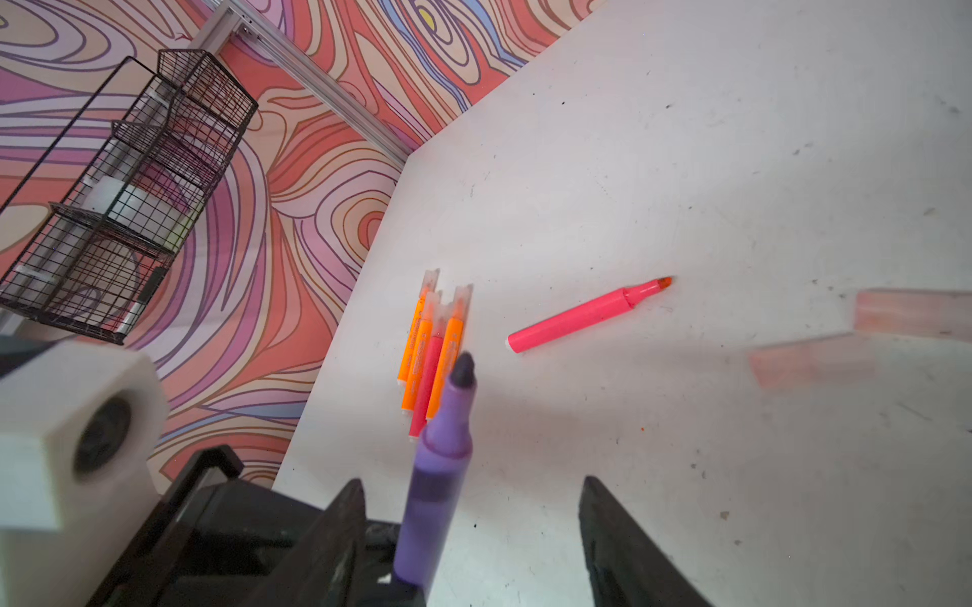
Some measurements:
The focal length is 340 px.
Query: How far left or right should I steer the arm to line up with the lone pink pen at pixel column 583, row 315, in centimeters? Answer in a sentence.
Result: The lateral move that lines the hand up with the lone pink pen at pixel column 583, row 315 is 8.3 centimeters to the right.
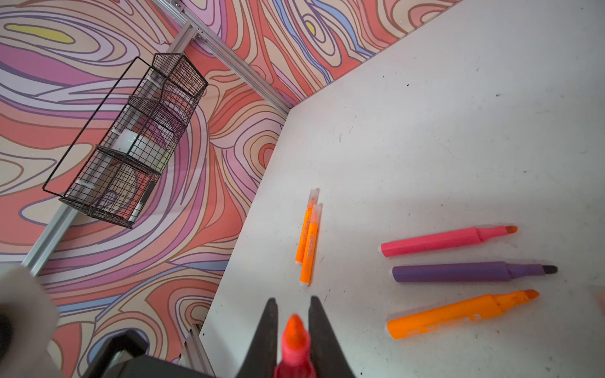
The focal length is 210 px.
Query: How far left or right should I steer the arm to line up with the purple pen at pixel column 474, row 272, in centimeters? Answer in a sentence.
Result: The lateral move that lines the hand up with the purple pen at pixel column 474, row 272 is 16.3 centimeters to the right.
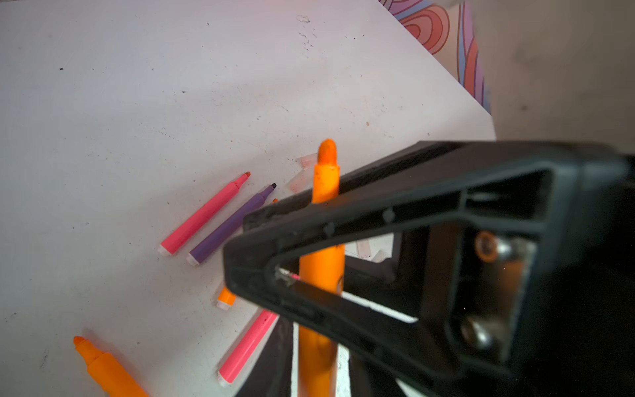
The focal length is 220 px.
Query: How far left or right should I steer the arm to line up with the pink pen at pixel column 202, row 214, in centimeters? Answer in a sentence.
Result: The lateral move that lines the hand up with the pink pen at pixel column 202, row 214 is 12.6 centimeters to the left.
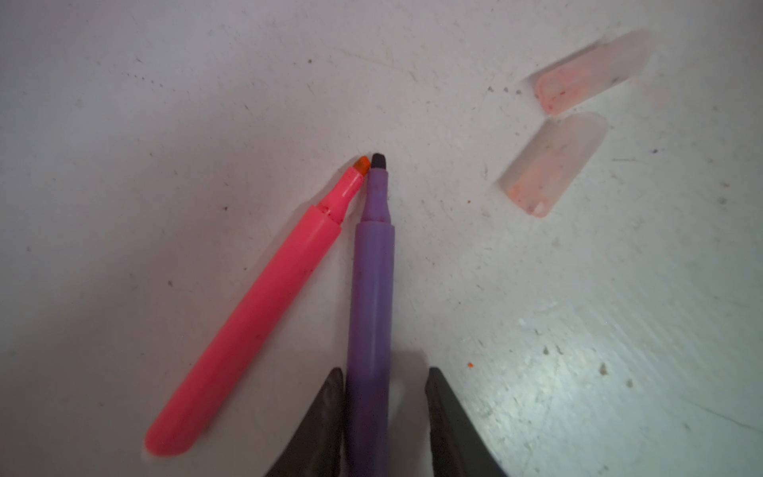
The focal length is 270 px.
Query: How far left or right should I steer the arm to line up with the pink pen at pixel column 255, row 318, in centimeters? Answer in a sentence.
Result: The lateral move that lines the hand up with the pink pen at pixel column 255, row 318 is 4.5 centimeters to the left.
